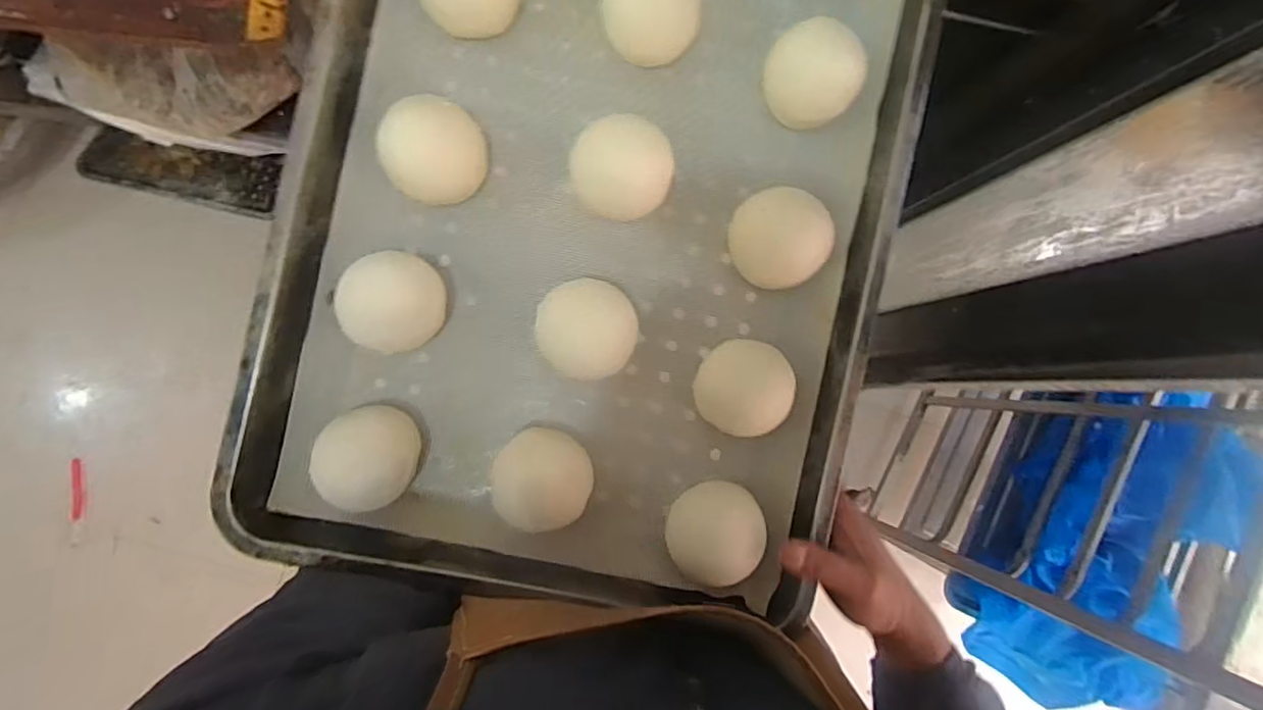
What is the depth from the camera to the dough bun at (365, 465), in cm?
41.4
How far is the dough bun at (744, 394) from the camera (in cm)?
42.8
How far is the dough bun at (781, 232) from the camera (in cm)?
41.6
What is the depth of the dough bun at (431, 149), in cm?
41.5
